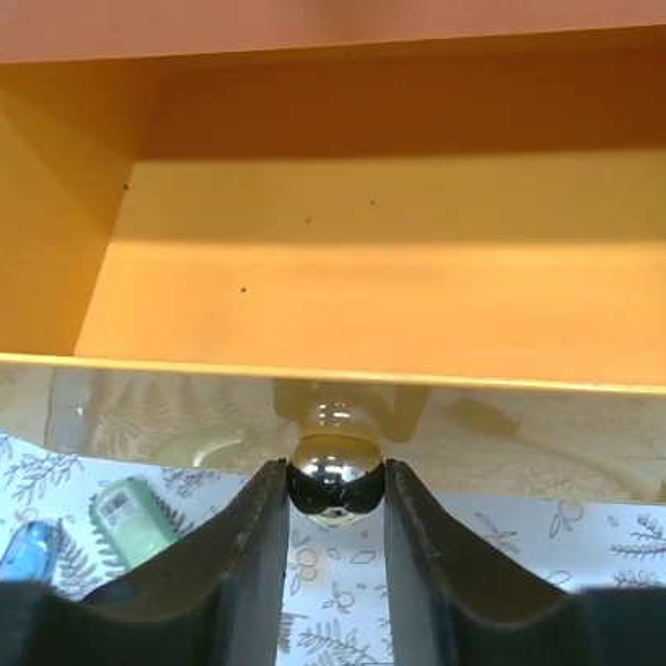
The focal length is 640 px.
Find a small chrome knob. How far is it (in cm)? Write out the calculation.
Position in the image: (336, 470)
Opposite edges: (335, 435), (335, 525)
Span in pixels = 525 - 435 = 90 px
Real span ≈ 2.0 cm
Depth = focal length · real span / span in pixels = 640 · 2.0 / 90 = 14.2 cm
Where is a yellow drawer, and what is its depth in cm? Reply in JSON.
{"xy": [559, 258], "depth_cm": 19.8}
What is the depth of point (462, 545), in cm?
9.4
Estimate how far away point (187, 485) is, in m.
0.299
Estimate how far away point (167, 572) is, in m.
0.083
